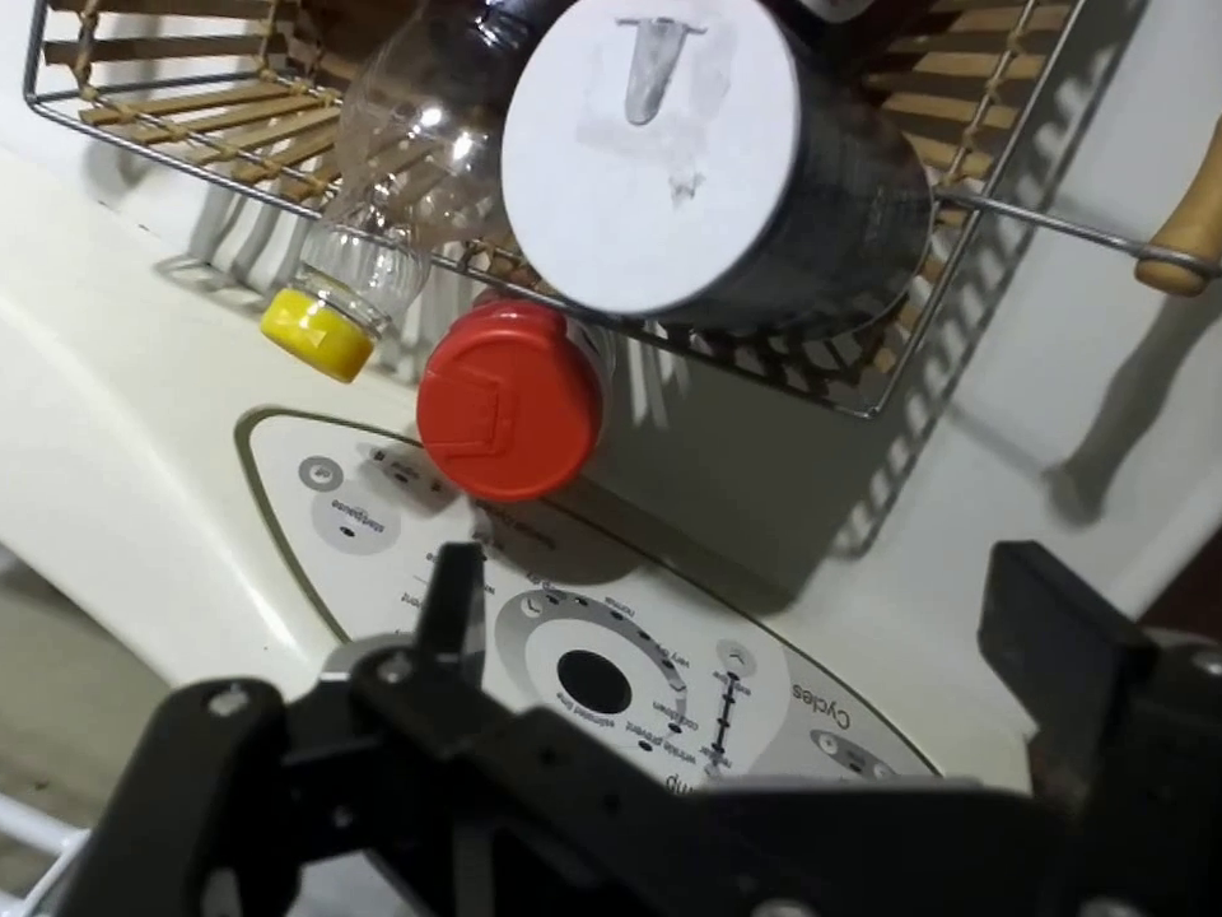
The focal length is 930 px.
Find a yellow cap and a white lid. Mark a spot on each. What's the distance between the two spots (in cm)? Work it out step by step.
Yellow cap: at (316, 334), depth ≈ 29.6 cm
White lid: at (652, 153), depth ≈ 23.0 cm
Difference in the image plane ≈ 10.6 cm
Depth difference = 29.6 - 23.0 = 6.6 cm
Straight-line distance = sqrt(difference in the image plane^2 + depth difference^2) = sqrt(10.6^2 + 6.6^2) = 12.5 cm
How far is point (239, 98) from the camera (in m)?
0.383
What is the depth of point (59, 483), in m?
0.376
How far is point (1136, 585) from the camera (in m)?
0.456
